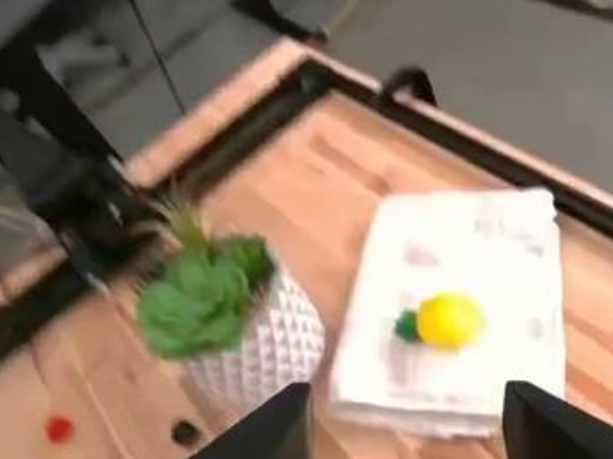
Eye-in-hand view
Coming at the lemon seen at (x=451, y=320) from the side opposite the gripper: is that from the left or right in the image?
Answer: Right
If the lemon seen at (x=451, y=320) and the potted plant seen at (x=220, y=316) were both pushed rightward across the camera's view, which of the lemon seen at (x=451, y=320) or the potted plant seen at (x=220, y=316) would be in the lead?
Answer: The lemon
